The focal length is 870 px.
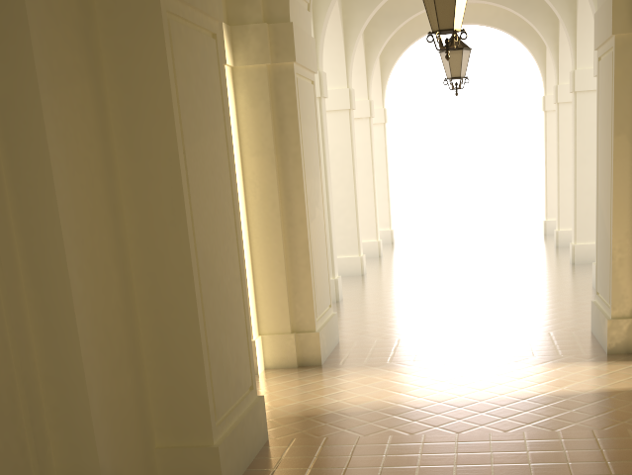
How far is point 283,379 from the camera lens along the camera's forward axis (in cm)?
1023

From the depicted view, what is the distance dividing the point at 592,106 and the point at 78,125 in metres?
14.9

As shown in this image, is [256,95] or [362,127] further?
[362,127]

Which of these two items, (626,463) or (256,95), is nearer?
(626,463)

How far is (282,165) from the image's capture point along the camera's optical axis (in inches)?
423

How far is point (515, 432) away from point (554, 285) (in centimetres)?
908

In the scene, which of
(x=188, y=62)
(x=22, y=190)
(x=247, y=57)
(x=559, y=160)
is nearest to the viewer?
(x=22, y=190)

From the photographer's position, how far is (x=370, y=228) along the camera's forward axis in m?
23.6

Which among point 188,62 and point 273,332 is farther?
point 273,332

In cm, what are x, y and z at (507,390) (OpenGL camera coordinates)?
(202, -158, -892)

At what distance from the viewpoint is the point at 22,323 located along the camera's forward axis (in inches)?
213

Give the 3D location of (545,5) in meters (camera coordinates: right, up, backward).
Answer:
(5.63, 5.56, -22.43)

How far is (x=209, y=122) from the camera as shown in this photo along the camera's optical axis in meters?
7.08

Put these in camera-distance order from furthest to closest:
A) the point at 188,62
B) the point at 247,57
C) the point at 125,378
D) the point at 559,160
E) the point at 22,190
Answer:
the point at 559,160 > the point at 247,57 > the point at 188,62 > the point at 125,378 > the point at 22,190

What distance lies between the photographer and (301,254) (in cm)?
1081

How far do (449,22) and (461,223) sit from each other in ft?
84.7

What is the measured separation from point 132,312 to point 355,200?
13685mm

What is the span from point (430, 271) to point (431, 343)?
317 inches

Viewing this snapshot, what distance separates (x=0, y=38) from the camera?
17.6ft

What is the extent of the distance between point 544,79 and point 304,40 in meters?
16.7

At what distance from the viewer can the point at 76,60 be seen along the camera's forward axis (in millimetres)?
5908

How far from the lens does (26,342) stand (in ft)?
17.8

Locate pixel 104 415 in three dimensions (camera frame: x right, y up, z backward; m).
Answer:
(-1.40, -1.16, -5.69)
